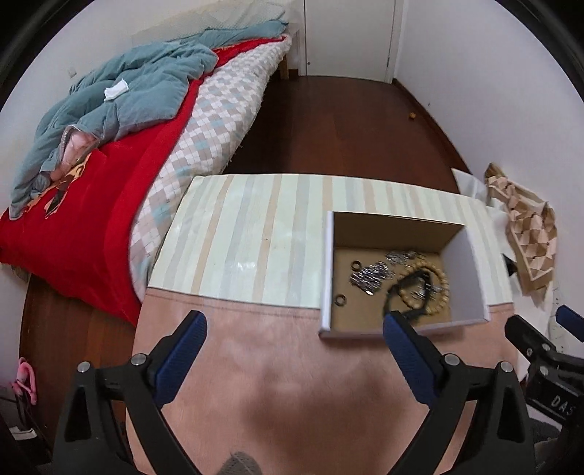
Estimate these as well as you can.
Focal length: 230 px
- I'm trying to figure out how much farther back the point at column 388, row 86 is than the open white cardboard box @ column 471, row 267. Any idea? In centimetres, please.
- 142.1 cm.
